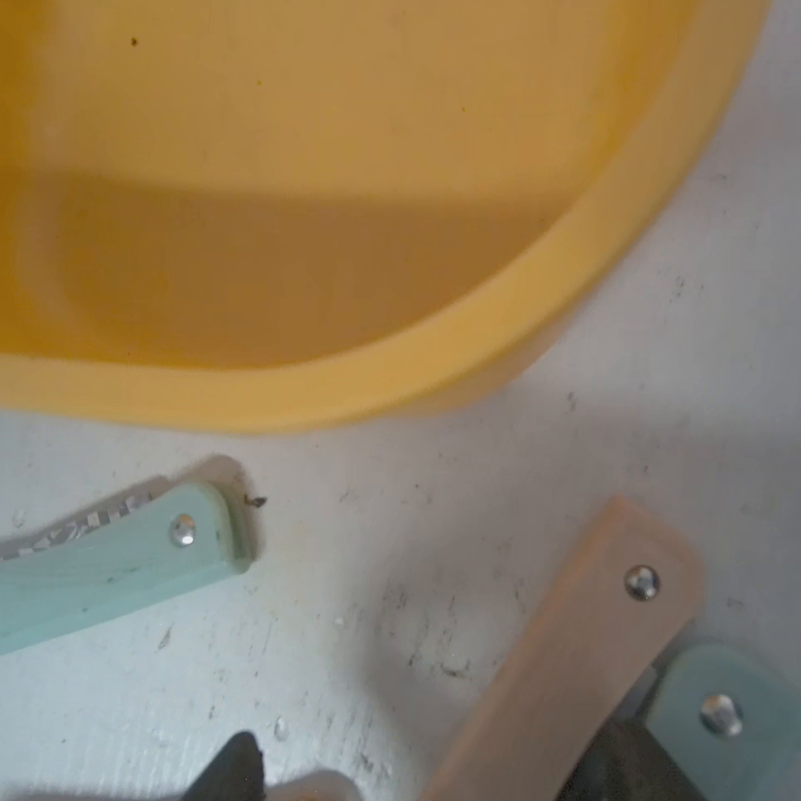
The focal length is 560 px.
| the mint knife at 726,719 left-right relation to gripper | right |
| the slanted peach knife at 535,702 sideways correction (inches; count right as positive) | +1 |
